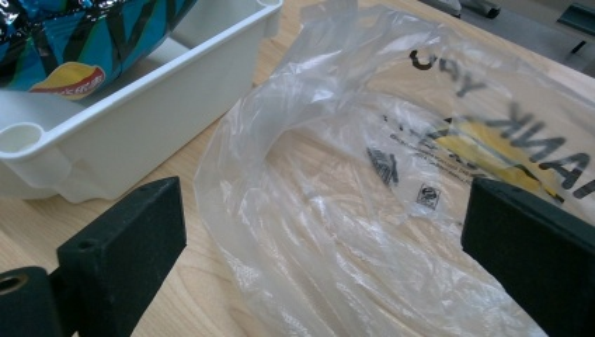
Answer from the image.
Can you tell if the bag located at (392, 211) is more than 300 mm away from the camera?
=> No.
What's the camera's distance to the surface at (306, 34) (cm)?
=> 18.3 cm.
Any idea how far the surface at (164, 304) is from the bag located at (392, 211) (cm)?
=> 15.7 cm.
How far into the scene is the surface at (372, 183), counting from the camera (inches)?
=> 9.1 in.
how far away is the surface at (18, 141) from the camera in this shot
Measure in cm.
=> 12.4 cm.
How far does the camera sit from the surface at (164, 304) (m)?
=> 0.168 m.
